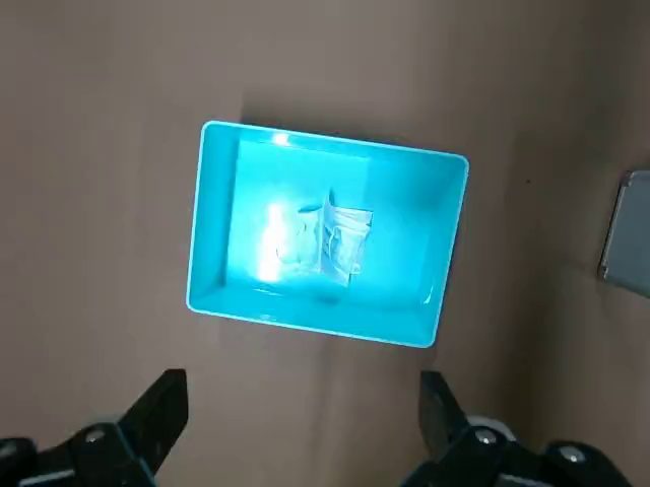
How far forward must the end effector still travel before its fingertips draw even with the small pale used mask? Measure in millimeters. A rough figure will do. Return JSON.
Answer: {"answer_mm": 427}
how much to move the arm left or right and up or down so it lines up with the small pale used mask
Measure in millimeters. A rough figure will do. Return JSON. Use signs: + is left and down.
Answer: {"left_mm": -5, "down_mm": -12}
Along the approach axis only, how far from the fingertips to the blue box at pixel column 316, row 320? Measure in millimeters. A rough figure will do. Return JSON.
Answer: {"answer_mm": 363}
